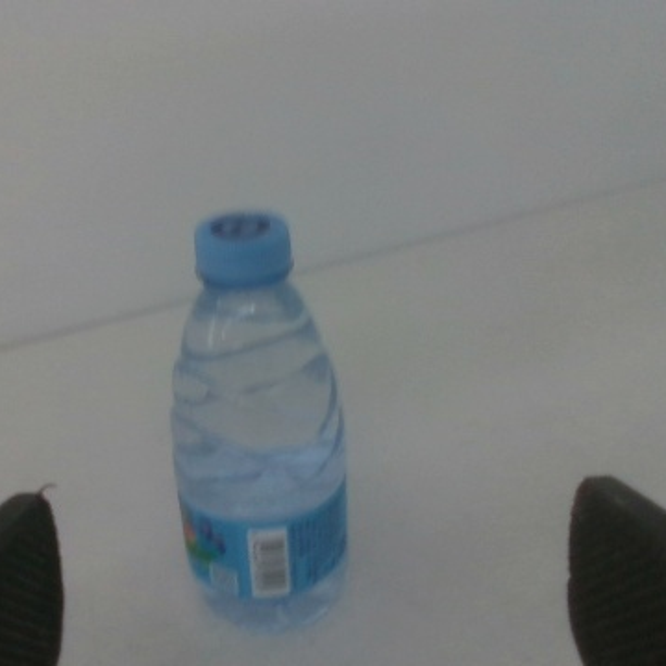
How big a vertical shift, in the tool frame, aims the gripper at the bottle at column 258, row 572? [cm]
Answer: 12.4 centimeters down
Is the bottle at column 258, row 572 positioned to the left or right of the gripper in this frame?
Answer: left
Project the fingertip-to-bottle at column 258, row 572 vector onto the approach axis: how long is it? [cm]
Answer: 15.3 centimeters
